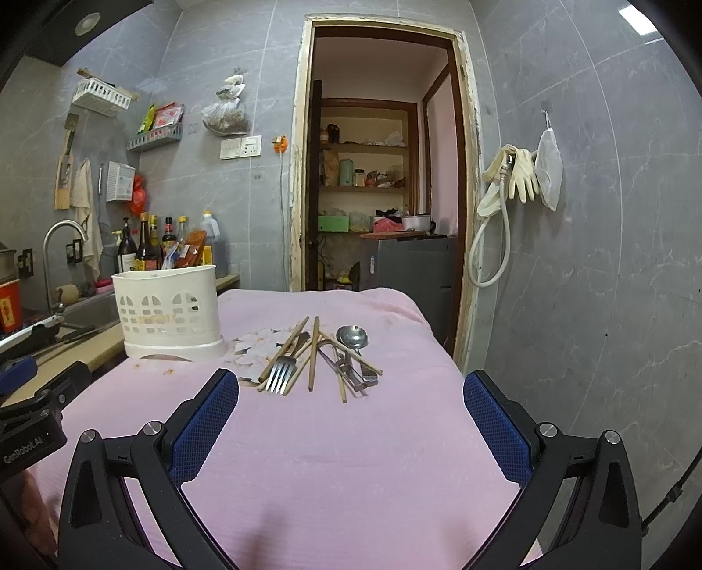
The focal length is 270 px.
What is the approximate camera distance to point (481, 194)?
94.7 centimetres

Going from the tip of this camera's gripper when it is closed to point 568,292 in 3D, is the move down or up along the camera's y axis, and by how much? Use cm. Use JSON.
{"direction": "up", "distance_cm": 3.8}

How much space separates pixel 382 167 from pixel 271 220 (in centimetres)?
158.7

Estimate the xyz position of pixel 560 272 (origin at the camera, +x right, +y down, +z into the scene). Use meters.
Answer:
(0.643, -0.060, 0.631)

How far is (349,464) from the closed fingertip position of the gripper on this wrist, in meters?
0.114

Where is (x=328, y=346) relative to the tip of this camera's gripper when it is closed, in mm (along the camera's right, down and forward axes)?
(-31, 45, 274)

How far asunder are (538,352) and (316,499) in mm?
881

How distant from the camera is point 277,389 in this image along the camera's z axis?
11.26 inches

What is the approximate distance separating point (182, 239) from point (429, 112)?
198.9 cm

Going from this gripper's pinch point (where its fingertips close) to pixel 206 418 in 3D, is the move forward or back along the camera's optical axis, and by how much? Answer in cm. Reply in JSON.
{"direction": "back", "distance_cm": 5.3}

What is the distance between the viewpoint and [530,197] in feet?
2.213

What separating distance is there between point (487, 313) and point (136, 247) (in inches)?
57.35

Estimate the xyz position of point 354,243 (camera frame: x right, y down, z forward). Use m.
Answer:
(0.053, -0.416, 2.249)

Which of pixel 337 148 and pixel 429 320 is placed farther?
pixel 337 148

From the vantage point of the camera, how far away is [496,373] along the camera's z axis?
3.290ft

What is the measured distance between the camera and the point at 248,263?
989 mm

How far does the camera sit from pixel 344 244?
7.406ft

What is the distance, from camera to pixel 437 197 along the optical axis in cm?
182.5

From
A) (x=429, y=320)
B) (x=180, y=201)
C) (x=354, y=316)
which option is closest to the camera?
(x=354, y=316)

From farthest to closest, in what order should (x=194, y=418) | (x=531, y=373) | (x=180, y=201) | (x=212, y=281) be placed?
(x=180, y=201) > (x=531, y=373) > (x=212, y=281) > (x=194, y=418)

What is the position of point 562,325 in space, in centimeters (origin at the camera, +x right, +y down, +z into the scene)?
(64.3, 9.8, 62.0)

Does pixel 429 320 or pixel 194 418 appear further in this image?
pixel 429 320

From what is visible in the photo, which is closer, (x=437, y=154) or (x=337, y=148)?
(x=437, y=154)

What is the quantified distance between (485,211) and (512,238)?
0.173 metres

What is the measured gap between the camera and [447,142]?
4.929 feet

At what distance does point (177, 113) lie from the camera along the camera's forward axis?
2.536 feet

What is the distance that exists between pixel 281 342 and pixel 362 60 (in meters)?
2.258
